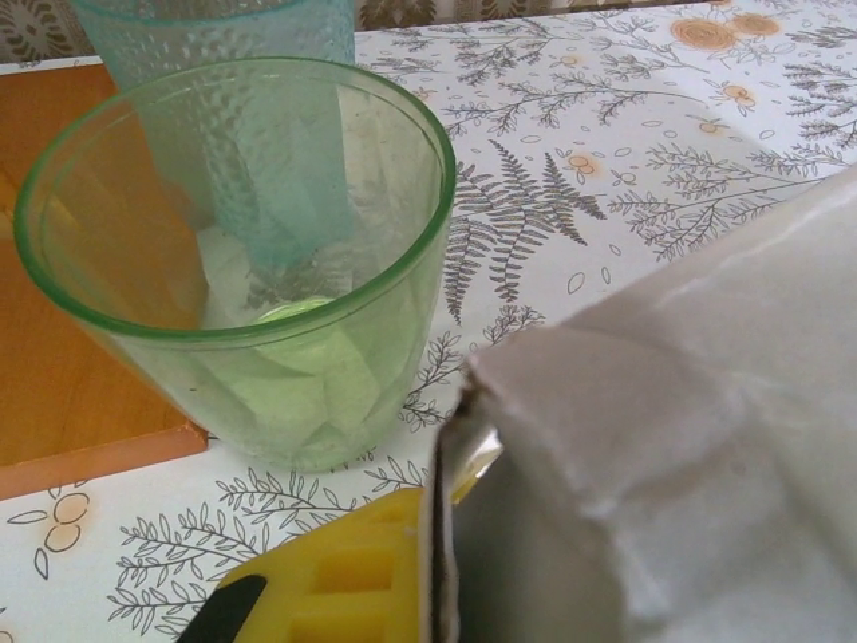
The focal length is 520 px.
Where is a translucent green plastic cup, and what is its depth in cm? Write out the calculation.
Location: (289, 355)
Edges: (31, 171), (432, 305)
Span in the image = sqrt((432 - 31)**2 + (305 - 171)**2) = 423 px
True span ~ 8.4 cm
Depth = focal length * true span / span in the image = 520 * 8.4 / 423 = 10.3 cm
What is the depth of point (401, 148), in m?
0.12
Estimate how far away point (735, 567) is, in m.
0.13
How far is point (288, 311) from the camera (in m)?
0.19
